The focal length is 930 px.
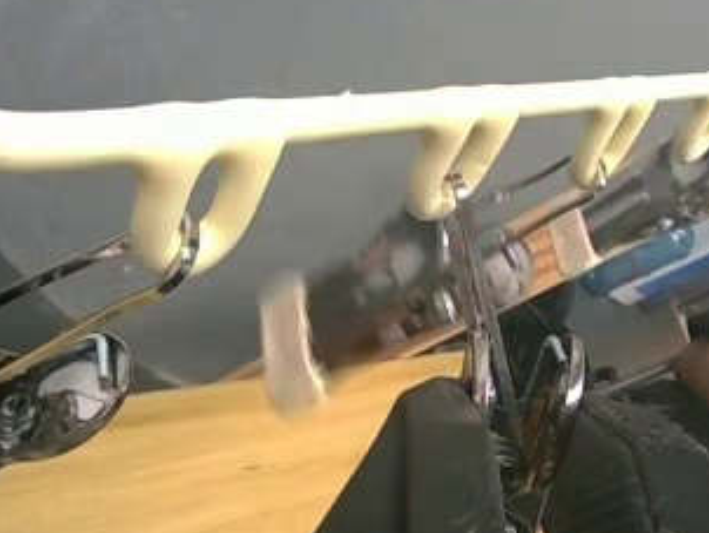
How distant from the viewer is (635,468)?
0.074m

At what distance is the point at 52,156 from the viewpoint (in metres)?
0.076

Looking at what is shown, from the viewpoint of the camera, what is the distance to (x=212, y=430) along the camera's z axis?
0.420 metres

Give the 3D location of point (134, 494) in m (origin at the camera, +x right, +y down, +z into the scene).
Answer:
(-0.089, 0.093, 0.376)

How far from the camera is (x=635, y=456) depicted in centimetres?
7.5

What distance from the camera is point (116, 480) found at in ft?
1.231

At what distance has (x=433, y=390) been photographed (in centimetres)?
8.7

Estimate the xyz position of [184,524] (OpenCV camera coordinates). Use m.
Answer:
(-0.071, 0.108, 0.382)

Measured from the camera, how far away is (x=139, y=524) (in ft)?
1.211

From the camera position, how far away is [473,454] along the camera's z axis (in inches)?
3.00

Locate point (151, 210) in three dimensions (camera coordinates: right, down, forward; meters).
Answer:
(-0.018, -0.005, 0.086)

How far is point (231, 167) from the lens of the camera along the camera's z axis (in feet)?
0.284
